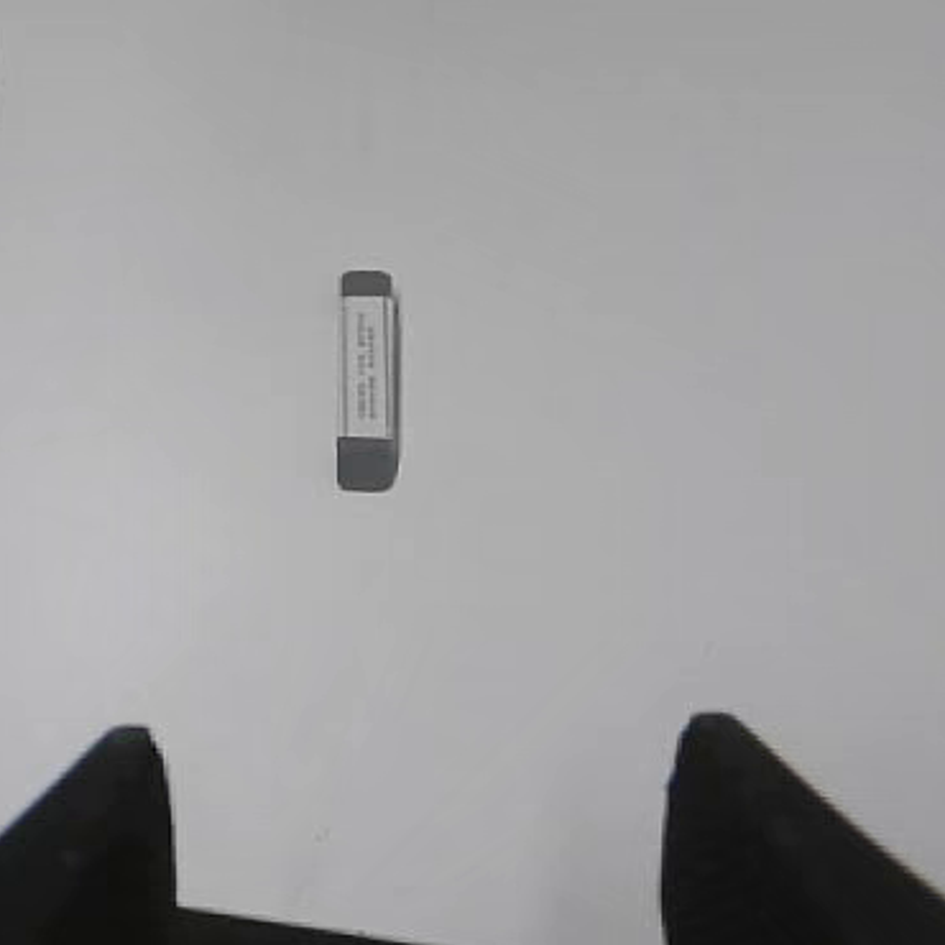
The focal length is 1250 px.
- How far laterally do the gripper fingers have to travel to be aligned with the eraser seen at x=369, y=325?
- About 1.2 cm to the left.
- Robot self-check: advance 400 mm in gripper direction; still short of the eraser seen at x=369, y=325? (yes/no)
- no
